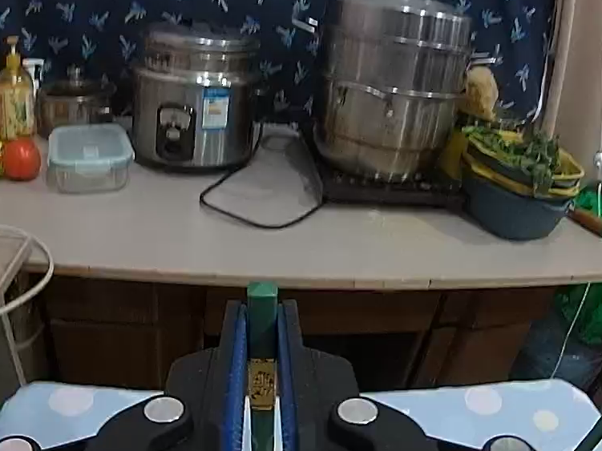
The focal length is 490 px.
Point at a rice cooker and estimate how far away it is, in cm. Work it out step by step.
Location: (197, 106)
Endpoints: (191, 172), (197, 30)
Size in pixels = √((197 − 191)² + (172 − 30)²) = 142 px
Physical size ≈ 25.4 cm
Distance = focal length × physical size ÷ size in pixels = 490 × 25.4 ÷ 142 = 87.6 cm
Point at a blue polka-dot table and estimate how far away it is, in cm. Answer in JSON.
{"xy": [525, 401], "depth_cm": 47.7}
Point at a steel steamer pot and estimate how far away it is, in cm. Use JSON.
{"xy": [392, 95], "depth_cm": 77.6}
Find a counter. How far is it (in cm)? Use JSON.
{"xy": [340, 235], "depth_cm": 75.9}
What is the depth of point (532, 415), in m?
0.46
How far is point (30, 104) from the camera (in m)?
0.94
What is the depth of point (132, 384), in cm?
86.6
